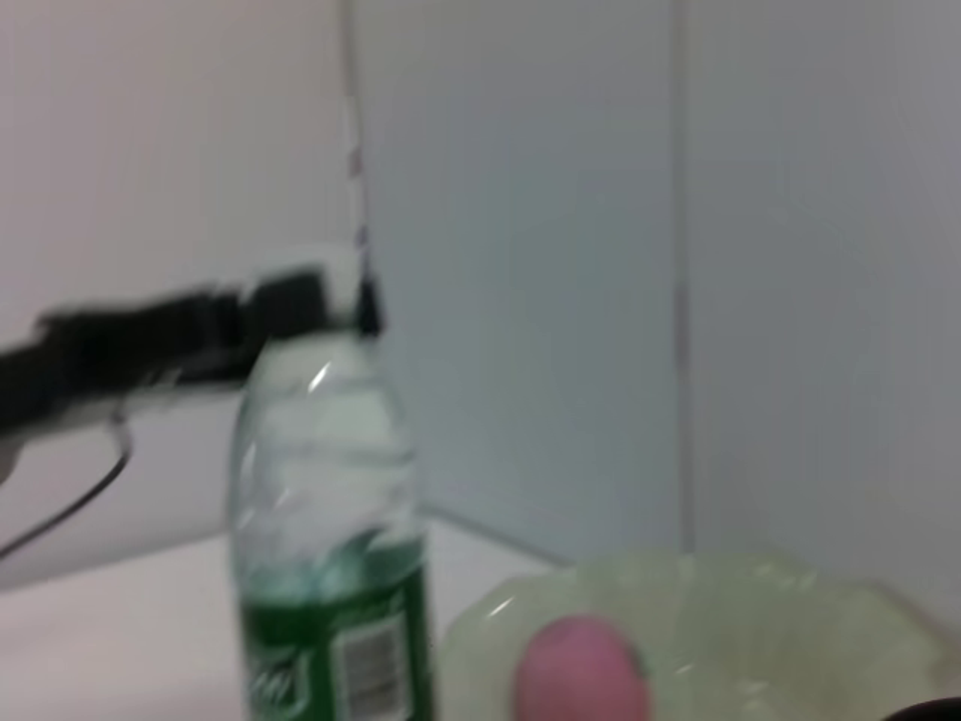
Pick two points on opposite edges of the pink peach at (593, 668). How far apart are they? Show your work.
True span ≈ 5.4 cm
Edge pixels: (517, 668), (640, 668)
Span in the image = 640 − 517 = 123 px
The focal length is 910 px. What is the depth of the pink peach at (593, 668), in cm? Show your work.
Depth = focal length × true span / span in the image = 910 × 5.4 / 123 = 40.0 cm
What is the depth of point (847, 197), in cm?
42.7
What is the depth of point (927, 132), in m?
0.393
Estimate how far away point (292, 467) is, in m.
0.288
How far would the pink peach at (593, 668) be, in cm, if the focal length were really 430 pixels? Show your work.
Depth = focal length × true span / span in the image = 430 × 5.4 / 123 = 18.9 cm
